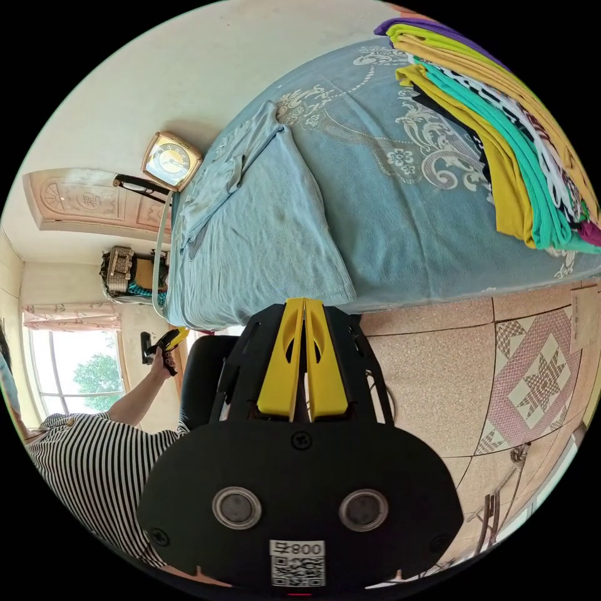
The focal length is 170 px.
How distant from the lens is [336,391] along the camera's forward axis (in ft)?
0.212

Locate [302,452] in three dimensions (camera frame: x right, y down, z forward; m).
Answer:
(0.000, 0.044, 0.041)

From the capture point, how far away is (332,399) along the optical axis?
62mm

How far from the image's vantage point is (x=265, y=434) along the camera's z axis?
0.148 feet

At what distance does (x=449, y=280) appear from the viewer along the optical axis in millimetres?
141

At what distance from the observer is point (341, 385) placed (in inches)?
2.63

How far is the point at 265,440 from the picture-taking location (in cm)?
4.4

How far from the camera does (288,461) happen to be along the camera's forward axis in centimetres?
3.9

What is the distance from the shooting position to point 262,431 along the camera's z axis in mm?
46

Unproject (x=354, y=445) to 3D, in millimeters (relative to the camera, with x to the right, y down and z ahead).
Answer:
(16, 43, 42)

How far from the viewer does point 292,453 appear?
0.041 metres
